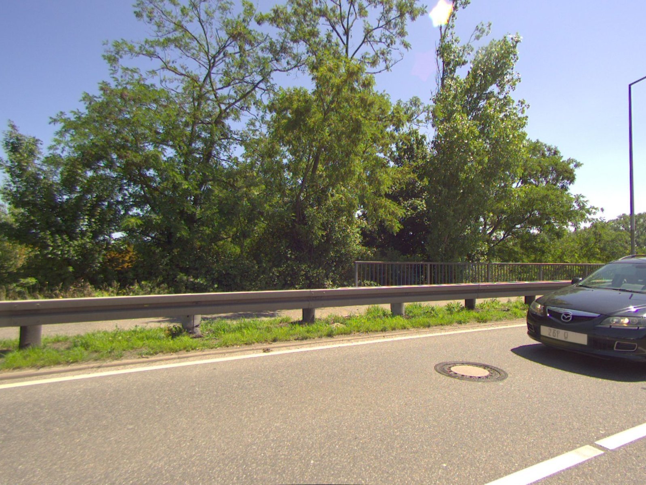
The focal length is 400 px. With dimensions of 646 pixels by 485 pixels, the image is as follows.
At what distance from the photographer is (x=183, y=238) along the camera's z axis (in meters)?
10.0

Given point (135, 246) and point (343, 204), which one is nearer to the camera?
point (135, 246)

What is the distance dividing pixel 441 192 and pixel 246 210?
5.97 metres

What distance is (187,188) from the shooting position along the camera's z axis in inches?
383

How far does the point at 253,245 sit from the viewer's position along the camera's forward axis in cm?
1210

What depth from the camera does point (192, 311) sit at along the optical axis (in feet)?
18.9

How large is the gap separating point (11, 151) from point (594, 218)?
68.9 ft

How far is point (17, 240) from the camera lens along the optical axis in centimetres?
856

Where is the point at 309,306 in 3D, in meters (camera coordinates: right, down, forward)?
(-0.22, 1.07, 6.87)

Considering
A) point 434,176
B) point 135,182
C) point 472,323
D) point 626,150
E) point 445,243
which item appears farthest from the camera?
point 626,150

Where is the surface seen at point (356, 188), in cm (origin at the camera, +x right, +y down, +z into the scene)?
(87, -132, 1020)

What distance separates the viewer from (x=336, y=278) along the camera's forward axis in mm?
11811

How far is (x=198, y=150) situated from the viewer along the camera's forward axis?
12.0 meters

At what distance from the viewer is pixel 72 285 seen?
29.1ft

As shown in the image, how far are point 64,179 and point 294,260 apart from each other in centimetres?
577

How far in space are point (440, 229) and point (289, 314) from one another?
6476 mm

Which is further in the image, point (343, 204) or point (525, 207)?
point (525, 207)

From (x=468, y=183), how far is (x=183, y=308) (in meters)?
9.61

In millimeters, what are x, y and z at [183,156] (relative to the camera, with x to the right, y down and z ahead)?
(-3602, -2127, 10298)

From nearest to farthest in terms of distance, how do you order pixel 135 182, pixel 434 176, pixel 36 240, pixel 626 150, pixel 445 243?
pixel 36 240, pixel 135 182, pixel 434 176, pixel 445 243, pixel 626 150

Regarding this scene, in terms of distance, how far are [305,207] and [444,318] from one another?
5517 millimetres

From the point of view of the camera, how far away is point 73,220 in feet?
28.5
